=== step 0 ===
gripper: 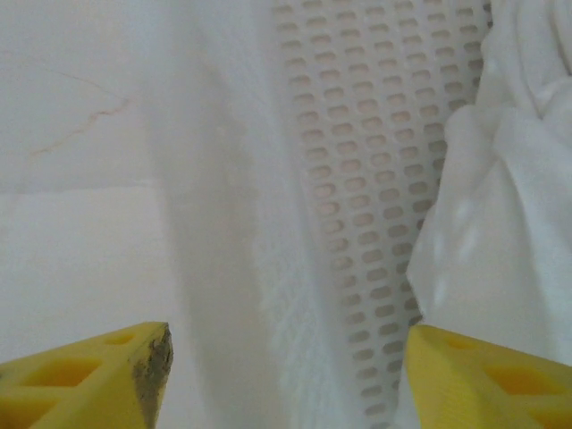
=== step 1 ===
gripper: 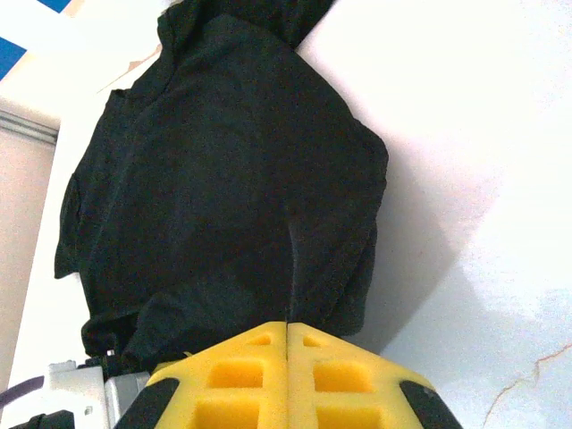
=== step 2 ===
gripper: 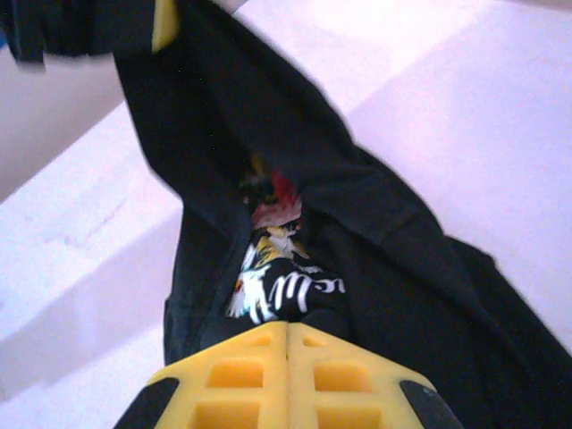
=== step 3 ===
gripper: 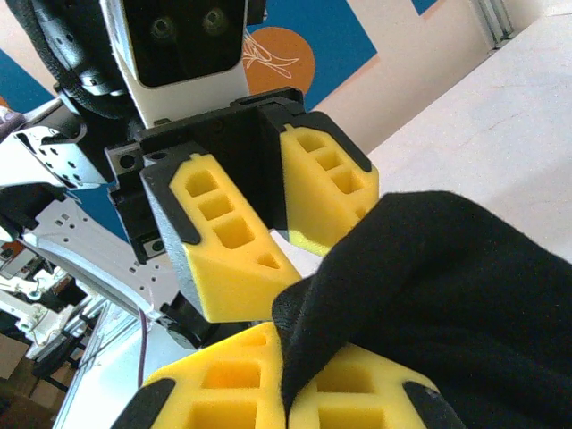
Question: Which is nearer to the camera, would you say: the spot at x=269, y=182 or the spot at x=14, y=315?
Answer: The spot at x=269, y=182, it seems.

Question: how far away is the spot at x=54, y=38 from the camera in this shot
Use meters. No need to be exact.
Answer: Approximately 0.17 m.

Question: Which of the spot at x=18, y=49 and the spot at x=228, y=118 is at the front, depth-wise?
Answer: The closer one is the spot at x=228, y=118.

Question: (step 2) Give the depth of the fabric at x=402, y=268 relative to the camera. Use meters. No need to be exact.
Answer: The depth is 0.21 m.

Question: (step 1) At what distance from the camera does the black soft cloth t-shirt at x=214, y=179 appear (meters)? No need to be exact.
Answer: 0.40 m, roughly.

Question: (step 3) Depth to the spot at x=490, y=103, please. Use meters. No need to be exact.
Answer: 0.57 m.

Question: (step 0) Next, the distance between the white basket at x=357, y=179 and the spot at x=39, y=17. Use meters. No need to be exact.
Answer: Close to 0.18 m.

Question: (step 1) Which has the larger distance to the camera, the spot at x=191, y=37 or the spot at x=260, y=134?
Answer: The spot at x=191, y=37 lies farther out.

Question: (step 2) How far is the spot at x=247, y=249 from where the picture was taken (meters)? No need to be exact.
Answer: The spot at x=247, y=249 sits about 0.25 m away.

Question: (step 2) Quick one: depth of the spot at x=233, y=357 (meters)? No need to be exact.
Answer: That's 0.07 m.

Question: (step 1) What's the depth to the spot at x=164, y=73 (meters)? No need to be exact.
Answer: The spot at x=164, y=73 sits about 0.51 m away.

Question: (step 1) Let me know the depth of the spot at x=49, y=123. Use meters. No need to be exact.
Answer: 0.81 m, roughly.

